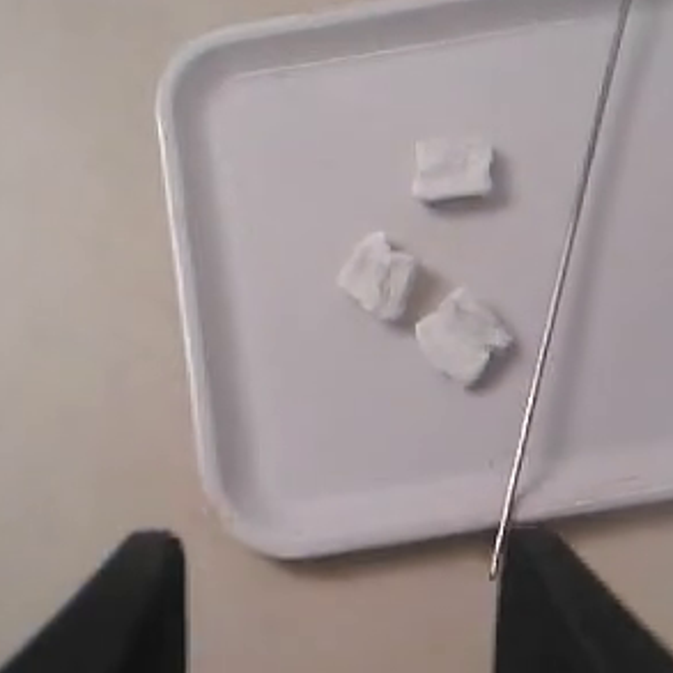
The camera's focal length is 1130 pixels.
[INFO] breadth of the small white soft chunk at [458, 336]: 2.6 centimeters
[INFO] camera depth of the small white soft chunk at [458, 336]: 38.2 centimeters
